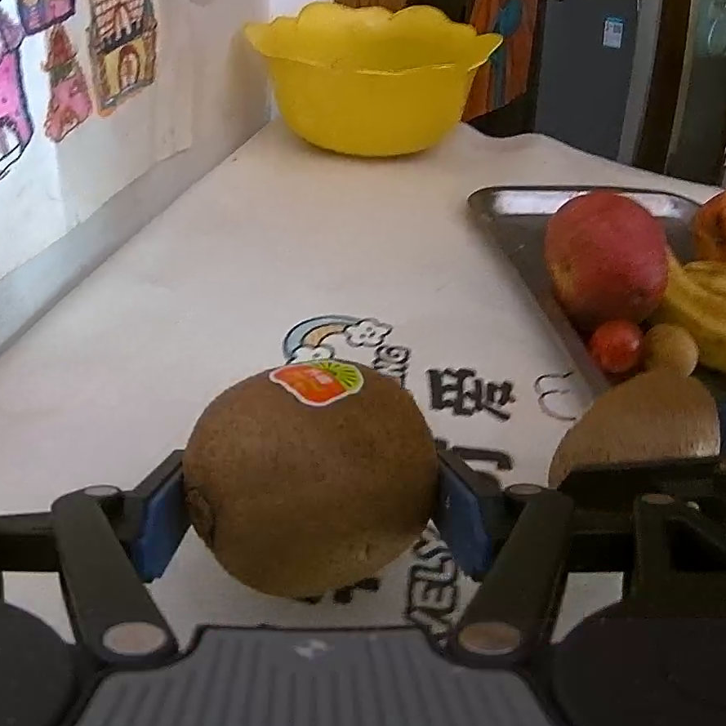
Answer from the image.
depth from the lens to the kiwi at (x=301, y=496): 4.6 in
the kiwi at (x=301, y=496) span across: 2.2 in
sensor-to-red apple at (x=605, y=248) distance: 10.1 in
